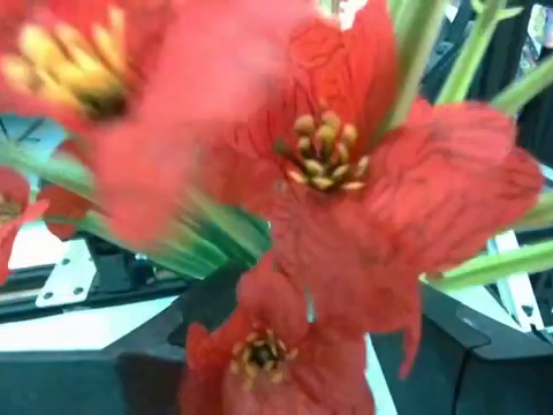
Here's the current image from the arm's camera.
> Who is nearer to the camera, the surface at column 478, row 85 or the surface at column 463, row 149?
(A) the surface at column 478, row 85 (B) the surface at column 463, row 149
B
> Give the depth of the surface at column 308, row 244 relative to the camera.
(A) 3.6 cm (B) 6.8 cm
B
> Say whether the surface at column 365, row 283 sits closer to the lens than the surface at column 239, row 258 does.
(A) No (B) Yes
B
